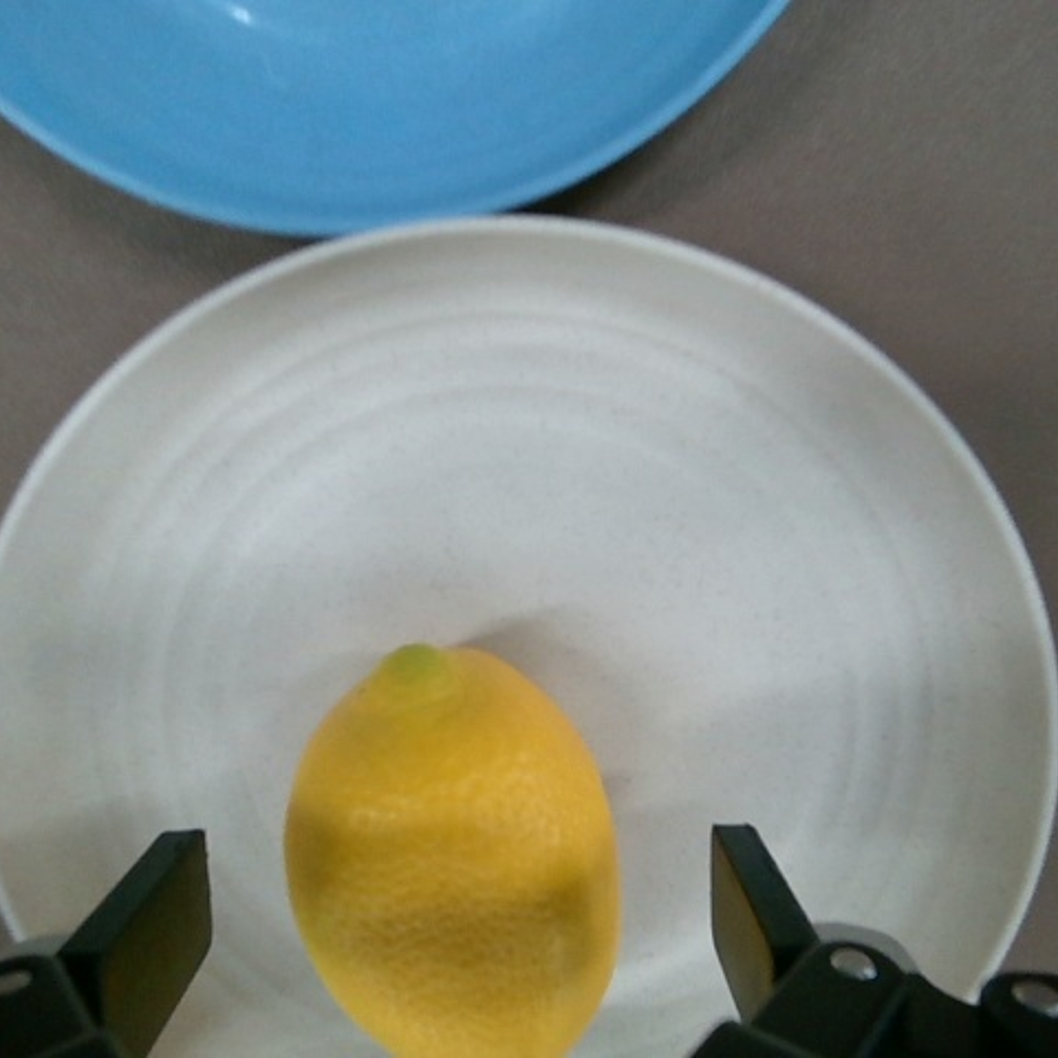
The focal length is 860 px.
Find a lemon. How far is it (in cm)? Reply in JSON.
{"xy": [450, 827], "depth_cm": 14.5}
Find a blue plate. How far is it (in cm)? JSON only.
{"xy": [270, 115], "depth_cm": 16.6}
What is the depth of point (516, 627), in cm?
18.2
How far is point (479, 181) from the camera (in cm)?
15.8
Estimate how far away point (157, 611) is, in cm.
18.5
